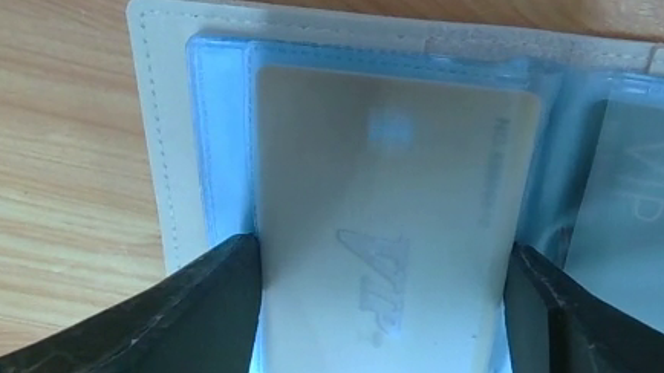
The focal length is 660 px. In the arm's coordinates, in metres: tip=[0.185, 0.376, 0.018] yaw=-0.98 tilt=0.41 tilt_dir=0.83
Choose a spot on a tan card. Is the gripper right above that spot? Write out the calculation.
Tan card: pixel (392, 153)
Going straight down, the gripper lands at: (380, 252)
Error right in the image ≈ 0.005 m
Error up in the image ≈ 0.028 m
Image right, in the arm's axes = (cos(yaw), sin(yaw)) = (cos(-0.98), sin(-0.98)) = (0.557, -0.830)
Image up, in the arm's axes = (-sin(yaw), cos(yaw)) = (0.830, 0.557)
Move = error right × image right + error up × image up = 0.005 × (0.557, -0.830) + 0.028 × (0.830, 0.557) = (0.026, 0.011) m
Target = tip + move = (0.185, 0.376) + (0.026, 0.011) = (0.211, 0.387) m
Distance to move = √(0.026² + 0.011²) = 0.028 m
Lined up (within 0.02 m)? 0.028 ≥ 0.02, so no
